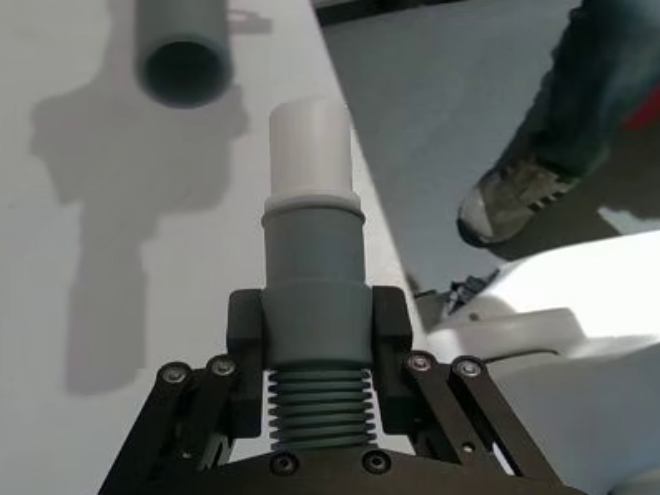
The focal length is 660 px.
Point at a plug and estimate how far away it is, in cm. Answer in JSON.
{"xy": [311, 147], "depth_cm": 17.7}
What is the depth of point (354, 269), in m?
0.17
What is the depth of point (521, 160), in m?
1.13
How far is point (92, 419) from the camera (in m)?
0.25
